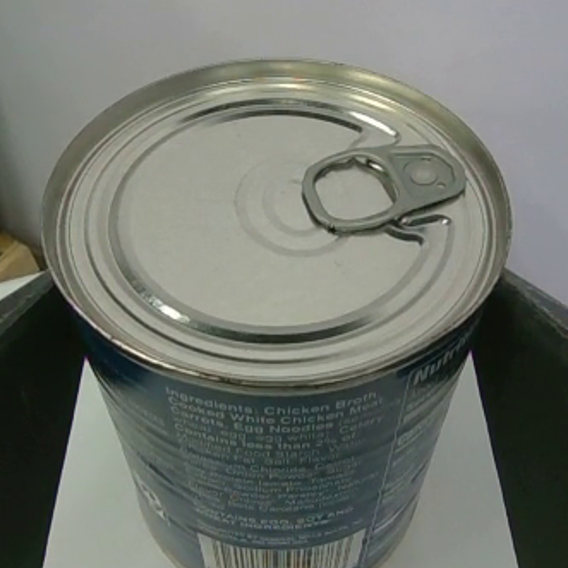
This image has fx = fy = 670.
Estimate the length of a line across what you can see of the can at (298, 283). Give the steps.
Real size ≈ 12.5 cm
Edges: (216, 65), (396, 542)
Apparent size = √((396 − 216)² + (542 − 65)²) = 510 px
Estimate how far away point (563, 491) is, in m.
0.097
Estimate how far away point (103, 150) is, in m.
0.135
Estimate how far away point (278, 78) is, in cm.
15.1
